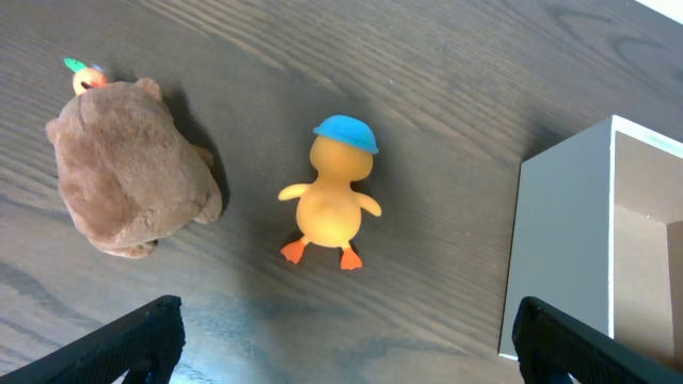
1. How big is the gap between the gripper tips and the brown plush? Measure in mm. Just the number.
156
2. How much distance separates the camera from the blue cap? Measure in mm. Just the number.
263
